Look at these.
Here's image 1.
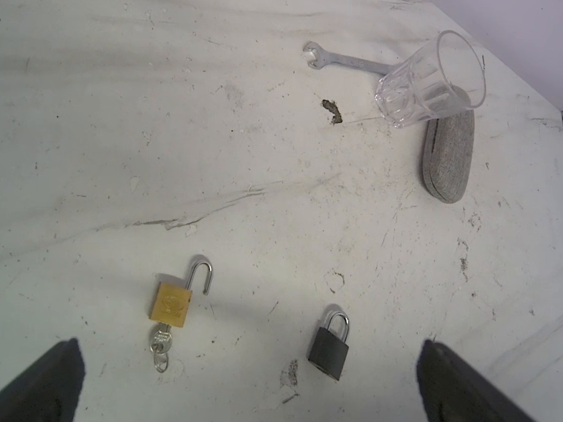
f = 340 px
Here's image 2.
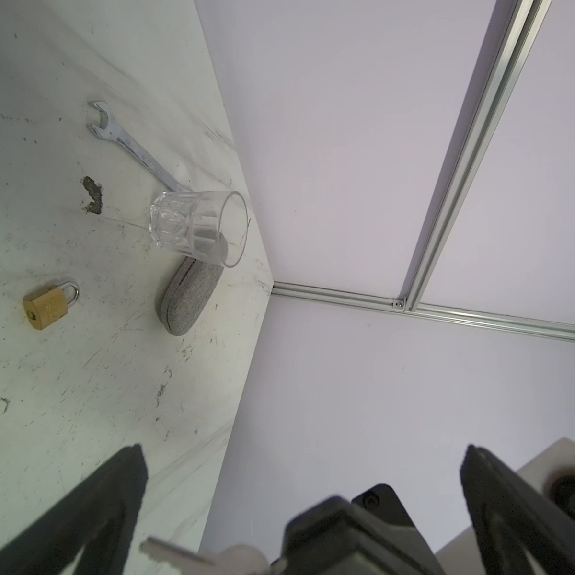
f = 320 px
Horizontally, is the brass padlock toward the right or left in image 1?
left
